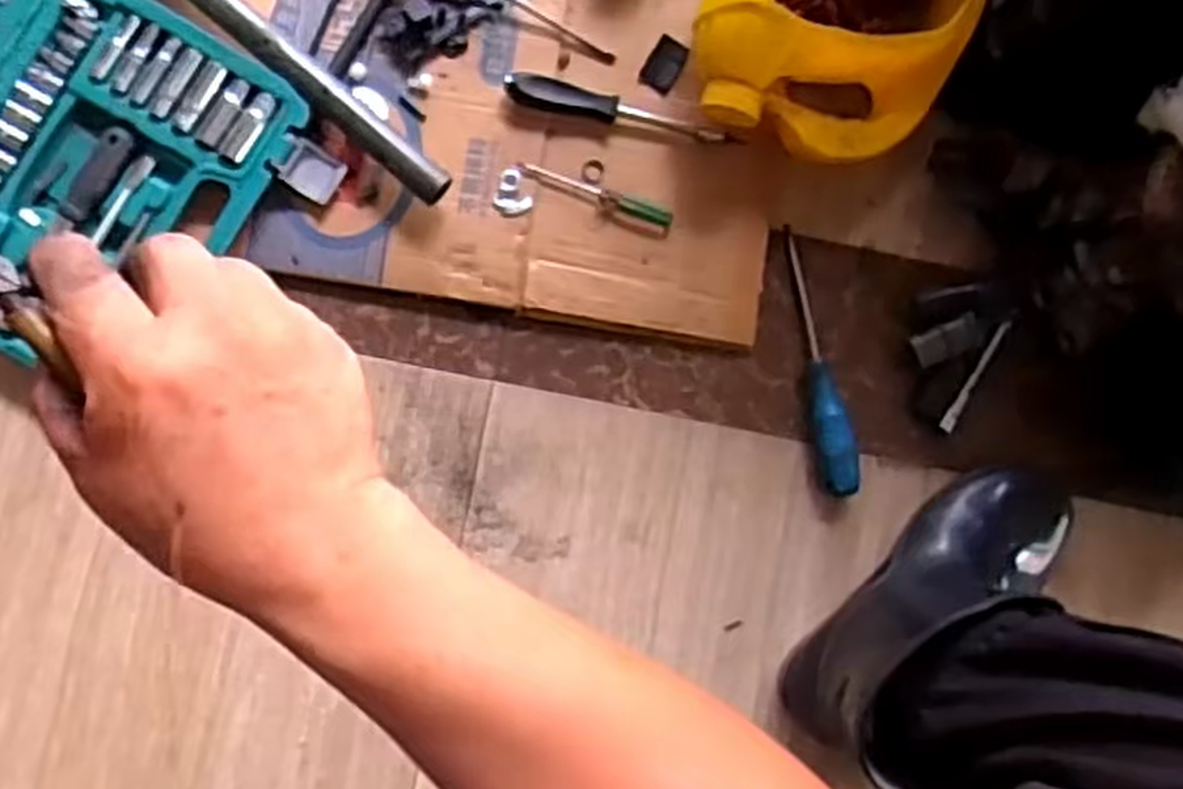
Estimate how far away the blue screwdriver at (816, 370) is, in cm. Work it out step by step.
Edges: (790, 232), (845, 503)
Actual size across the view ~ 19.9 cm
Apparent size = sqrt((845 - 790)**2 + (503 - 232)**2) = 277 px
Focal length ~ 1010 px
Depth = focal length * actual size / apparent size = 1010 * 19.9 / 277 = 72.6 cm
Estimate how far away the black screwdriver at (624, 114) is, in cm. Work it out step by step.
Edges: (503, 84), (729, 135)
Actual size across the view ~ 16.3 cm
Apparent size = sqrt((729 - 503)**2 + (135 - 84)**2) = 232 px
Depth = focal length * actual size / apparent size = 1010 * 16.3 / 232 = 71.0 cm
